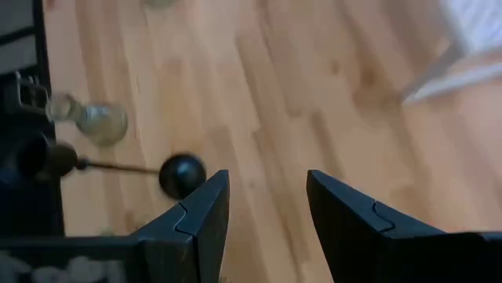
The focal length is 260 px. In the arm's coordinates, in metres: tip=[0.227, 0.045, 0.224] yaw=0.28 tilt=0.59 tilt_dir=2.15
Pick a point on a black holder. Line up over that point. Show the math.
Black holder: pixel (180, 173)
Spot straight below the gripper: (293, 190)
Offset right in the image ≈ -0.148 m
Offset up in the image ≈ 0.023 m
Image right, in the arm's axes = (cos(yaw), sin(yaw)) = (cos(0.28), sin(0.28)) = (0.961, 0.276)
Image up, in the arm's axes = (-sin(yaw), cos(yaw)) = (-0.276, 0.961)
Move = offset right * image right + offset up * image up = -0.148 * (0.961, 0.276) + 0.023 * (-0.276, 0.961) = (-0.149, -0.019) m
New position = tip + move = (0.227, 0.045) + (-0.149, -0.019) = (0.078, 0.026) m
Distance to move = sqrt((-0.149)^2 + (-0.019)^2) = 0.150 m
Lined up already (within 0.02 m)? 0.150 >= 0.02, so no
